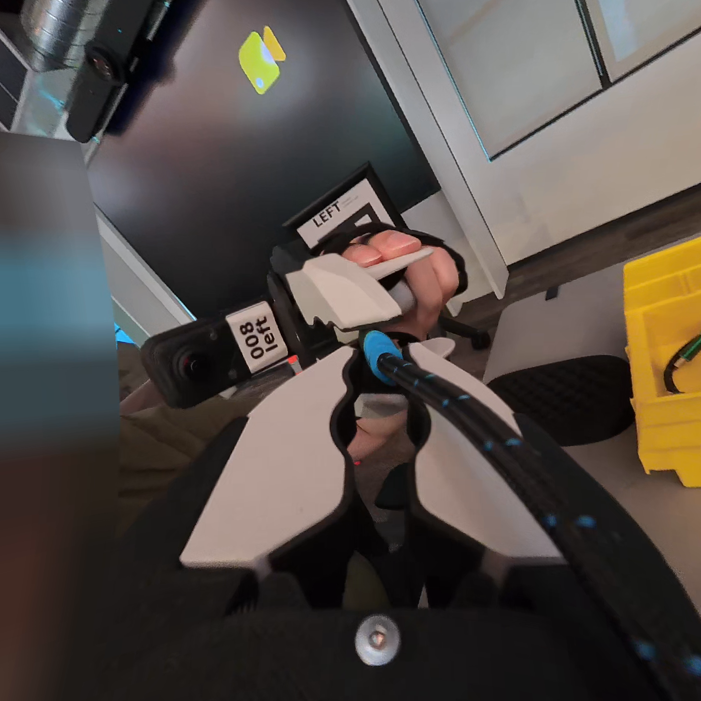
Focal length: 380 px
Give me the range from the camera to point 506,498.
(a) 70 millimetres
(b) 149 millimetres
(a) 70 millimetres

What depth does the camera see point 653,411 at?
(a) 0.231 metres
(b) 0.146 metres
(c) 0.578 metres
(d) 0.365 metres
(a) 0.231 metres

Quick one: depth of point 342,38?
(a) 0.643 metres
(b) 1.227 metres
(b) 1.227 metres

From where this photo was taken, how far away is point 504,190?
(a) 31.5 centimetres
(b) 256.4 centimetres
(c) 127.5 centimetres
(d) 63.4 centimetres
(b) 256.4 centimetres

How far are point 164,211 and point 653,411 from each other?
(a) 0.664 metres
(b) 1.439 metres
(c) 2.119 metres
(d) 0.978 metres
(c) 2.119 metres

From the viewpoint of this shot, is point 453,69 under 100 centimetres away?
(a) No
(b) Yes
(a) No

